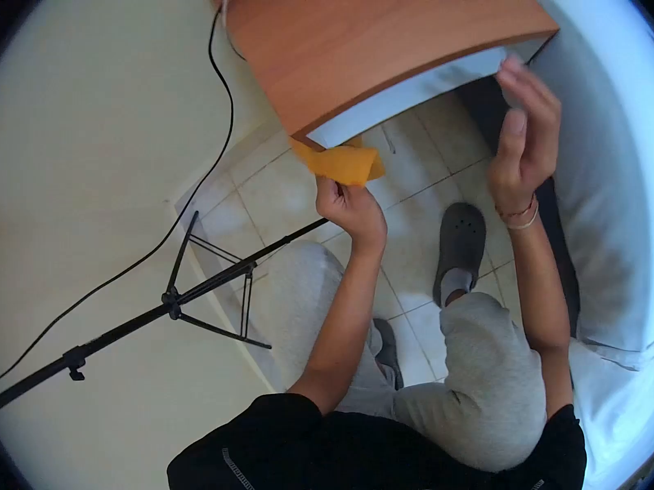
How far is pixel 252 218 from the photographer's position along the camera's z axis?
784 millimetres

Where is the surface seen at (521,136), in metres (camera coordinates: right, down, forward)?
(0.154, -0.088, 0.141)

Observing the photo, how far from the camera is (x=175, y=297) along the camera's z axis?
447 millimetres

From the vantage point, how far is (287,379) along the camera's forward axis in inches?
16.90

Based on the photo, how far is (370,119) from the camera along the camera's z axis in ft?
0.802

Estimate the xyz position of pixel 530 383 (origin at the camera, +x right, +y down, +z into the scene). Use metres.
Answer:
(0.217, 0.148, 0.169)

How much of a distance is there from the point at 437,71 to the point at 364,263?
268 millimetres

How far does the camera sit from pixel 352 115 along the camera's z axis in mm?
246

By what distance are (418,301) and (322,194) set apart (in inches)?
20.37

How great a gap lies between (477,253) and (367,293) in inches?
15.18

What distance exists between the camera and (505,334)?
24.7cm

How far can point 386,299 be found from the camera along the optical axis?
707mm

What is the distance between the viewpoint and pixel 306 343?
42.1 centimetres

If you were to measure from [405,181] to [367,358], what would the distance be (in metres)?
0.459

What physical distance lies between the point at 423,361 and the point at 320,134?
28.35 inches

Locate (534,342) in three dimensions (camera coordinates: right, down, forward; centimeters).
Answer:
(30.1, 14.1, 25.2)

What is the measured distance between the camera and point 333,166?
263 mm
